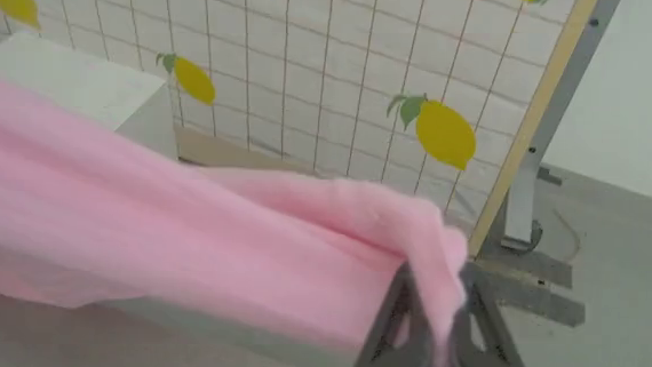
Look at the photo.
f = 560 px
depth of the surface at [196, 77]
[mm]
777
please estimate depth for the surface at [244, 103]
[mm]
777
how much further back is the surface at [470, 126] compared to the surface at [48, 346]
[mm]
371
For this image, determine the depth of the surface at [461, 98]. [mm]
648
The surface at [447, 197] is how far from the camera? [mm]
738
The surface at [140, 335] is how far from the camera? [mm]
310
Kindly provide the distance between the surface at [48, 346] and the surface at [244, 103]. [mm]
517
